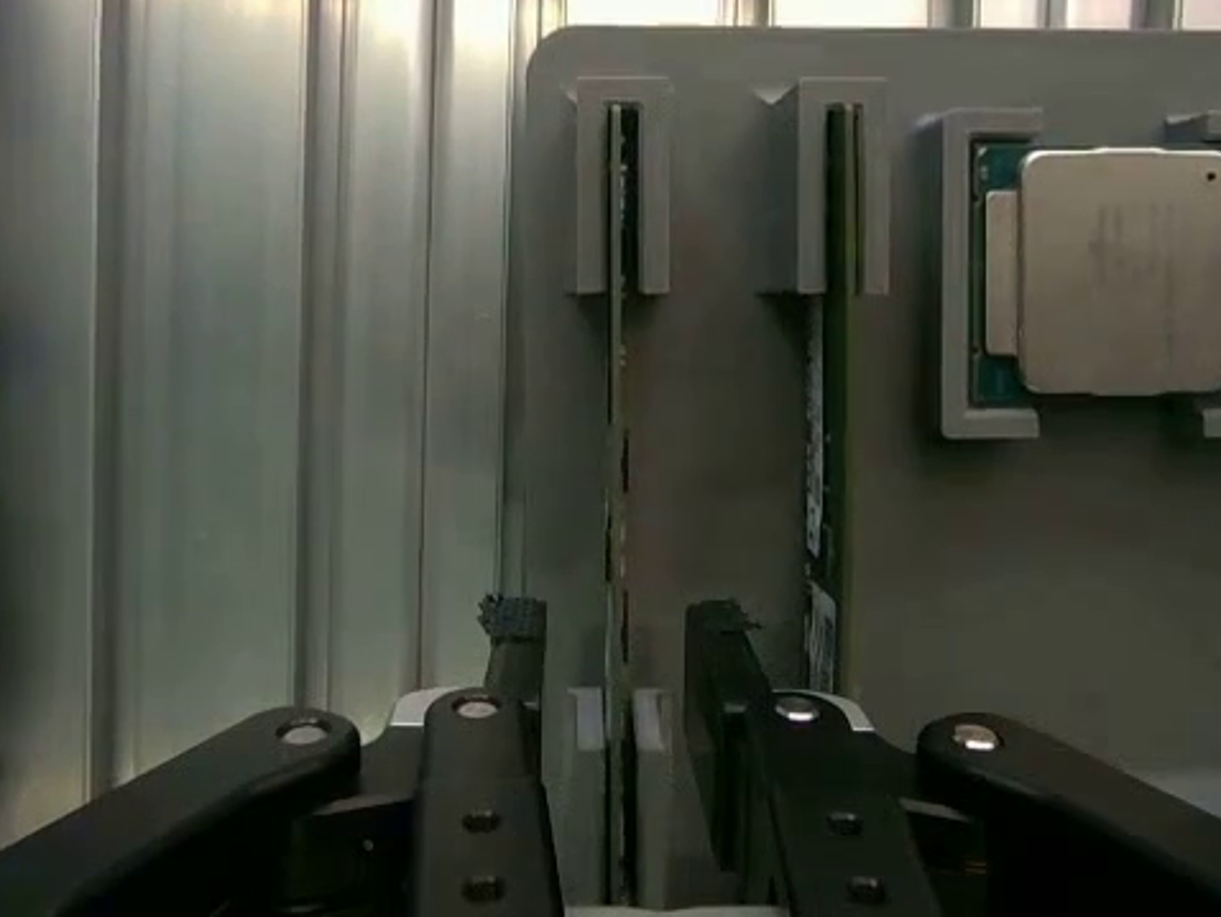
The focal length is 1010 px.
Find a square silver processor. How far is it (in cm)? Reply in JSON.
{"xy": [1125, 228], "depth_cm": 17.4}
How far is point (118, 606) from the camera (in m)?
0.196
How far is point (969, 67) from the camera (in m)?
0.187
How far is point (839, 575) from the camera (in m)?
0.165
